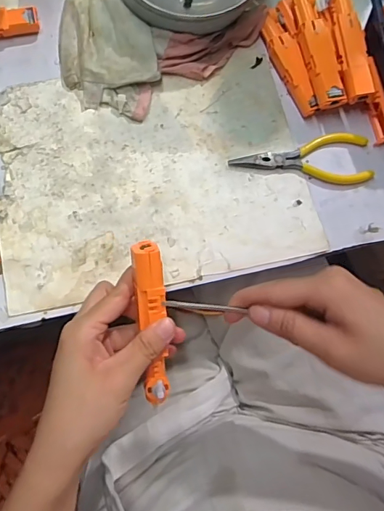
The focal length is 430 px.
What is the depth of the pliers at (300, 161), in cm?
40.0
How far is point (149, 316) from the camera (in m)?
0.304
